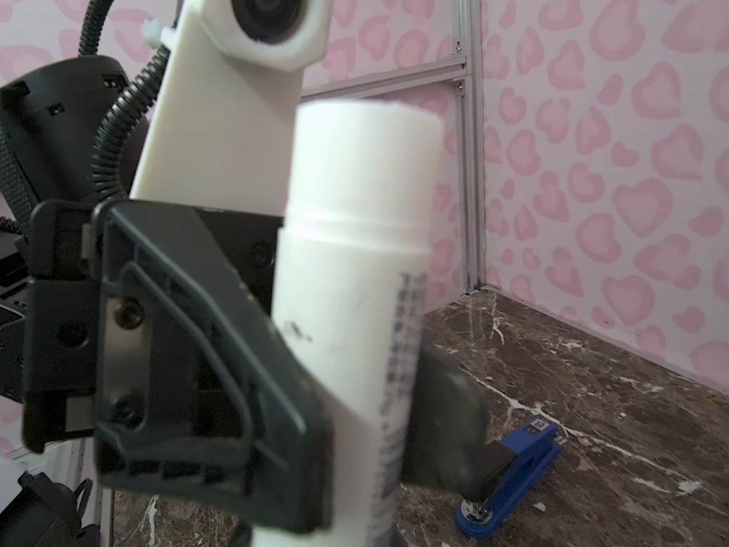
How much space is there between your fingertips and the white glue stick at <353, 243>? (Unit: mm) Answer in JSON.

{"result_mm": 64}

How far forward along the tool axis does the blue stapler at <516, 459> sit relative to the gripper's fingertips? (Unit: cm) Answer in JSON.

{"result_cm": 22.8}

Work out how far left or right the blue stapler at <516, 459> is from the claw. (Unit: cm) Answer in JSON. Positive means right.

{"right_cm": 20.7}

